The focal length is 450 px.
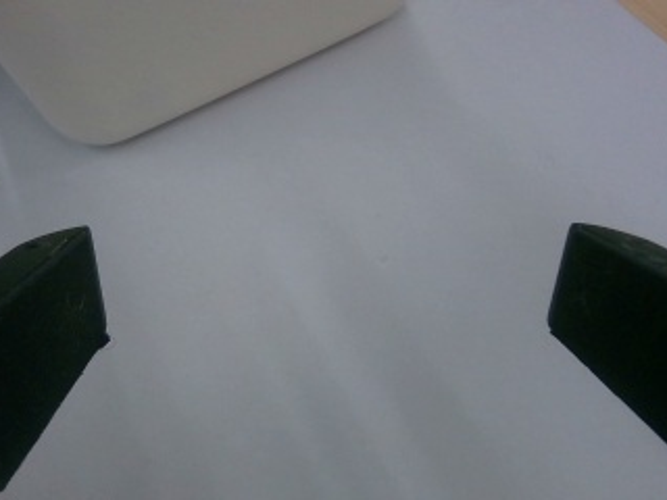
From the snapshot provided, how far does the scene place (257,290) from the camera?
0.225 m

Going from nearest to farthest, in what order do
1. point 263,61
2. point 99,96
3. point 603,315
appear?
point 603,315 → point 99,96 → point 263,61

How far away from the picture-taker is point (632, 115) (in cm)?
29.1

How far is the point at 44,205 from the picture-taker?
23.3 cm

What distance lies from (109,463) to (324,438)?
0.095 m

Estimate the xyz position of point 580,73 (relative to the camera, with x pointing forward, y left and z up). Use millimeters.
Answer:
(301, -156, 112)

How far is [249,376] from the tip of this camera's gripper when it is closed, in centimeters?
11.6

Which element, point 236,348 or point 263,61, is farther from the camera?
point 263,61

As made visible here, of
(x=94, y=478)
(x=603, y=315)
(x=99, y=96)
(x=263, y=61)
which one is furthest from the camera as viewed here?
(x=263, y=61)

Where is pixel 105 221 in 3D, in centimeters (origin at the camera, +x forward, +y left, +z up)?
(23.2, 12.2, 1.5)

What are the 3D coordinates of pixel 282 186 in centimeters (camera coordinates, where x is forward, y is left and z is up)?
(25.0, 2.9, 3.5)

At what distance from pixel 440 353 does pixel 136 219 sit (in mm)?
170

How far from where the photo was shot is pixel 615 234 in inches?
3.39

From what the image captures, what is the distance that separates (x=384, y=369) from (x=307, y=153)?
12.6cm

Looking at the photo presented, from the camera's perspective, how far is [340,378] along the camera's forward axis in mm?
213

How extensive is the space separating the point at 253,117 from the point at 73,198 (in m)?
0.111

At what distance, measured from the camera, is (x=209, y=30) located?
0.750 ft

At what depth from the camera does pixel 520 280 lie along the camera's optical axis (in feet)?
0.789

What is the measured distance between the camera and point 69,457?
0.188 metres

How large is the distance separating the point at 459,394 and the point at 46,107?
9.86 inches

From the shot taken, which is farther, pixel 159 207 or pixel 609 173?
pixel 609 173

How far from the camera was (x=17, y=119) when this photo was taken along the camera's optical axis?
254 millimetres

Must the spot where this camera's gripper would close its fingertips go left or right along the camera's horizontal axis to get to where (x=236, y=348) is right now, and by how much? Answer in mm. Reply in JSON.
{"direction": "left", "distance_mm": 45}

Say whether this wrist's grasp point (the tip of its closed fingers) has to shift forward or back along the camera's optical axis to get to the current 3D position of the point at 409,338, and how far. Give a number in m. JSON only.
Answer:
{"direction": "forward", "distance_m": 0.110}

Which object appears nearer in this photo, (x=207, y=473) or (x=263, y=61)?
(x=207, y=473)

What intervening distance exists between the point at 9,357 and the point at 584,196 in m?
0.279

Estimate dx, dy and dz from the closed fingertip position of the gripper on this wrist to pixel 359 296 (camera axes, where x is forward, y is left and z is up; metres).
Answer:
(0.116, -0.014, -0.017)
